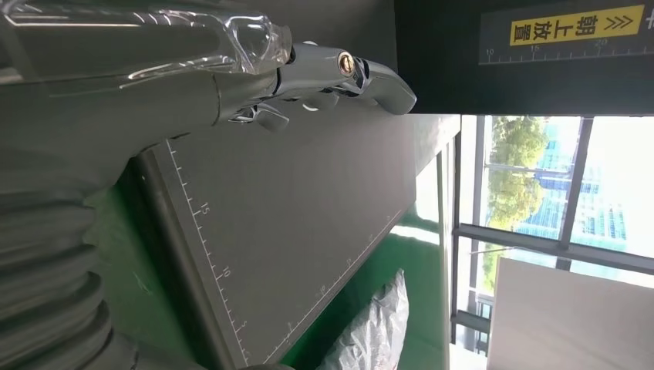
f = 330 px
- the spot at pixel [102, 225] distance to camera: 18 centimeters
